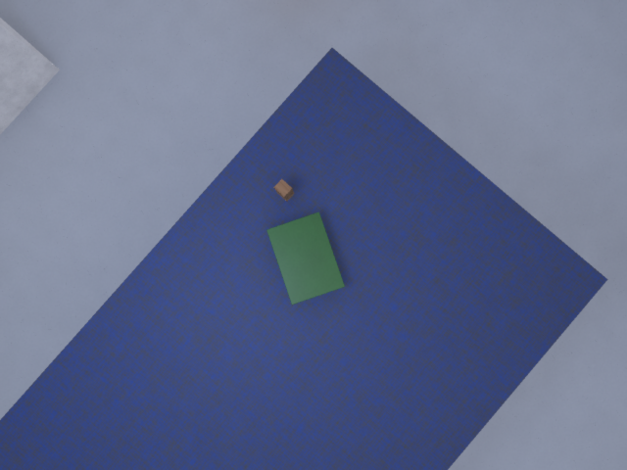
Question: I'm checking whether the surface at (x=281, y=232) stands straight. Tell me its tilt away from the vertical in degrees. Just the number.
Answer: 90

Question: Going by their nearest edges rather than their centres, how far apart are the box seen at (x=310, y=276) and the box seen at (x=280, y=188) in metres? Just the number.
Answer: 0.050

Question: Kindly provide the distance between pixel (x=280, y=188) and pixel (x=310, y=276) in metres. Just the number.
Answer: 0.203

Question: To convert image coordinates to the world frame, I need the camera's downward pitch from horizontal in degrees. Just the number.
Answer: 87

